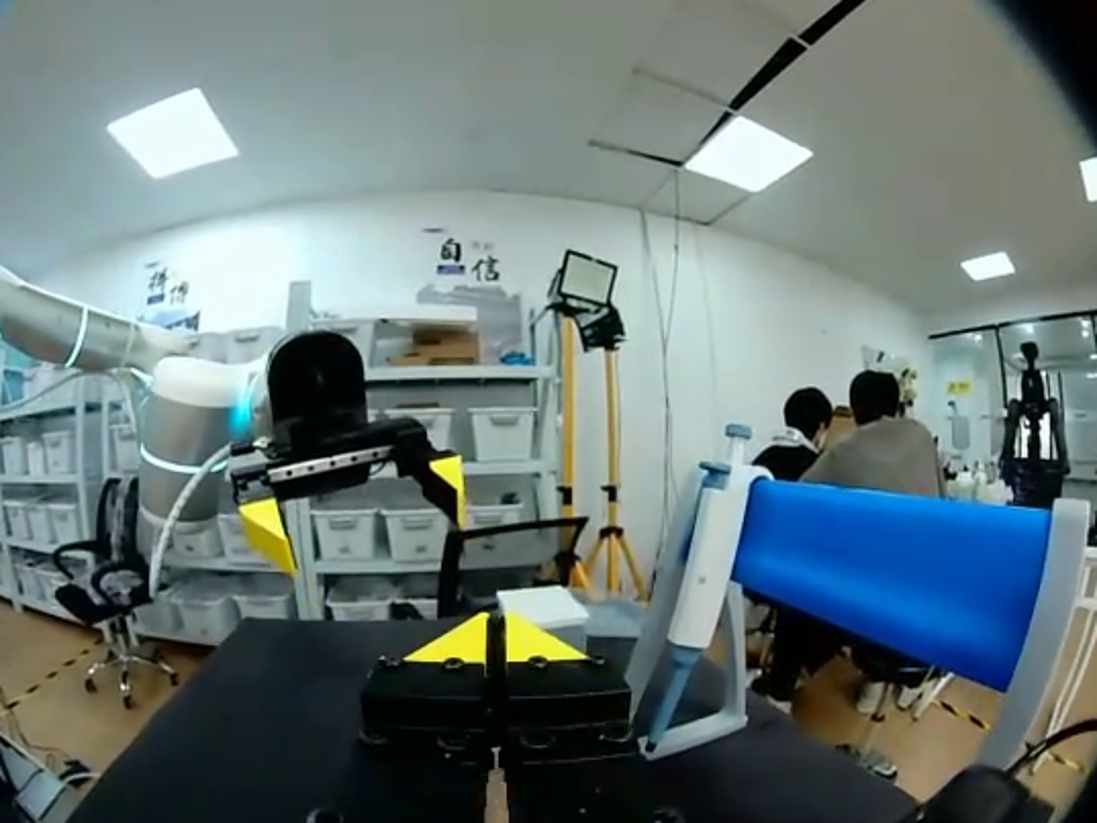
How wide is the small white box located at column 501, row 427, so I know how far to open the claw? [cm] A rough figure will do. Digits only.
26
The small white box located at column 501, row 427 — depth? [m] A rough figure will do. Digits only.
1.85
